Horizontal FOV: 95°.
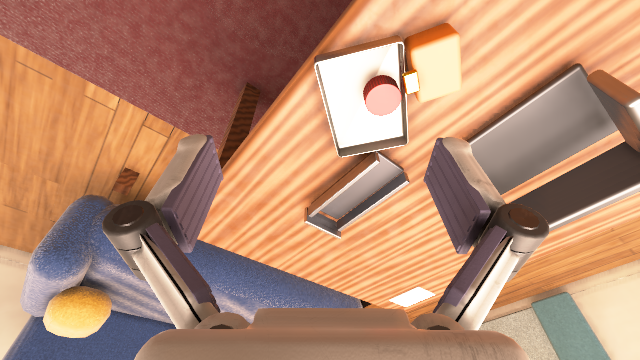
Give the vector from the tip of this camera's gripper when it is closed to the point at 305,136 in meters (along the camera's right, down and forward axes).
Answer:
(-0.031, -0.077, 0.458)

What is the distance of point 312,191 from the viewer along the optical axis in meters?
0.706

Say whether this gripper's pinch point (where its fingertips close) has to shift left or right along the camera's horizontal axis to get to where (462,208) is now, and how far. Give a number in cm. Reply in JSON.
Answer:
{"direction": "right", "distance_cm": 4.9}

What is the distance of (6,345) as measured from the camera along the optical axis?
6.551 feet

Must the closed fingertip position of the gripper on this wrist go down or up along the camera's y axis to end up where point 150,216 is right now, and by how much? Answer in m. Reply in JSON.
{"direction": "down", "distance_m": 0.021}

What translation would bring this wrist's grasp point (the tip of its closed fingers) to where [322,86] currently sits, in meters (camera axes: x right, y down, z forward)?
(0.002, -0.151, 0.376)

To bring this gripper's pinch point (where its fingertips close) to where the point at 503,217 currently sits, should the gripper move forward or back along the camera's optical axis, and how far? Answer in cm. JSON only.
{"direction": "back", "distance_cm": 4.4}

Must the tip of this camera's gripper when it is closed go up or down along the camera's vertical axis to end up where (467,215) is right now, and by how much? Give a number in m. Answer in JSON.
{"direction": "down", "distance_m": 0.023}

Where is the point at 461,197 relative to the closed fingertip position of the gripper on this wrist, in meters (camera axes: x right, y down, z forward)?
(0.049, 0.017, -0.030)

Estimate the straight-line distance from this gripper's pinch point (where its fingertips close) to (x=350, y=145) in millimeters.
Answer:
478

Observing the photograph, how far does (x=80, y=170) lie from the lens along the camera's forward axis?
5.664 ft

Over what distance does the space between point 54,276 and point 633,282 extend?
3.957 m

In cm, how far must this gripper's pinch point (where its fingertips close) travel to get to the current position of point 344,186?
49.0

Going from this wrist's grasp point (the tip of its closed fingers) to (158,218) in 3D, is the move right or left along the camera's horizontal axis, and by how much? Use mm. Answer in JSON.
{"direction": "left", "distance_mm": 54}

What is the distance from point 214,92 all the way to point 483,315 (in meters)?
1.473

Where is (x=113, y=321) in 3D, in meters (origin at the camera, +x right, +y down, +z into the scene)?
(-1.230, 0.843, 1.766)

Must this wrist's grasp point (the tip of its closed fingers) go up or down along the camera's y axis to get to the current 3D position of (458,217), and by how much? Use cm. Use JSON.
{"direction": "down", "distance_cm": 2.4}

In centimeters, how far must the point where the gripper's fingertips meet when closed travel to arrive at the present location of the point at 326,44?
39.9

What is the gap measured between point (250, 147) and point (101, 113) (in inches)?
50.77

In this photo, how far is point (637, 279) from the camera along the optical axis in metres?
2.449
